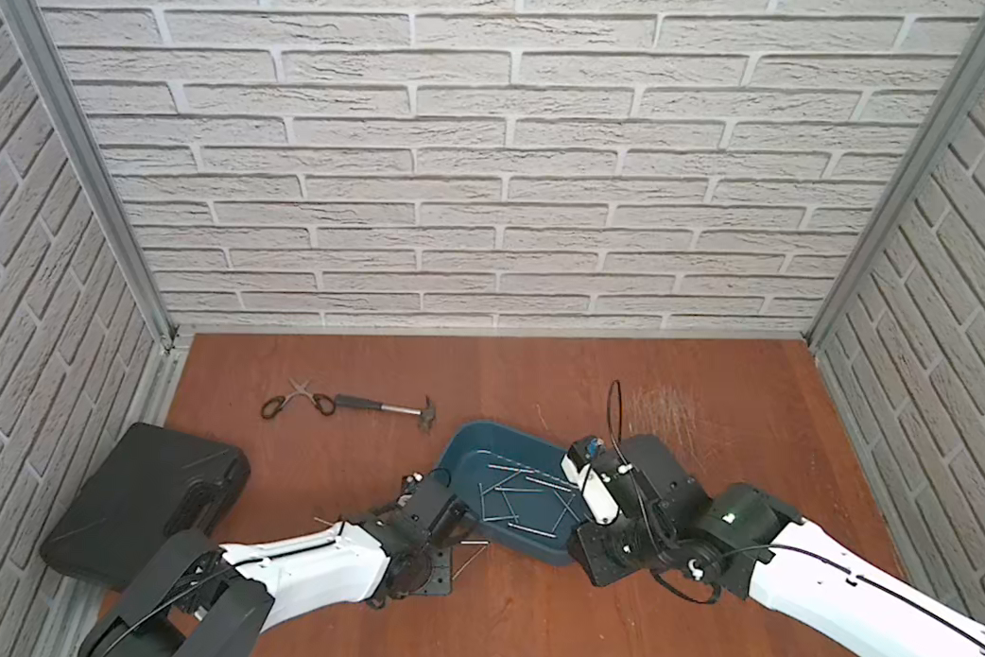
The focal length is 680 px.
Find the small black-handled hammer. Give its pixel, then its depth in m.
(426, 414), 1.103 m
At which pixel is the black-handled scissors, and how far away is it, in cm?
(272, 407), 112.0 cm
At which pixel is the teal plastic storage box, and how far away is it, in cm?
(522, 491), 102.2 cm
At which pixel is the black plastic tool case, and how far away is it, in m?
(154, 482), 0.965 m
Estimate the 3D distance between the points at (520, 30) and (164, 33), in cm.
45.4
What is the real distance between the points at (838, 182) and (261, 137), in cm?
86.1
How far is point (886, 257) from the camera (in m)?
1.09
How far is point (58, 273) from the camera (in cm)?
94.2
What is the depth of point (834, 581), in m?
0.50
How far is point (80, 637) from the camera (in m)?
0.90
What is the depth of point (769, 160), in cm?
100.8
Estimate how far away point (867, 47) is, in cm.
88.5
